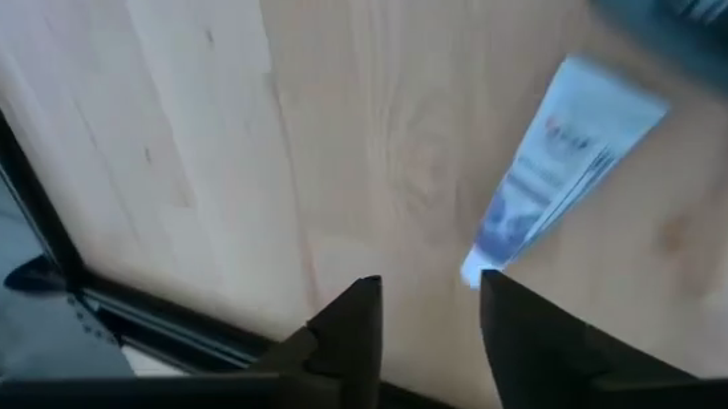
estimated depth of pixel (17, 148) - 39.4 cm
distance camera to pixel (350, 161) - 22.5 cm
pixel (510, 25) distance from viewpoint - 15.5 cm
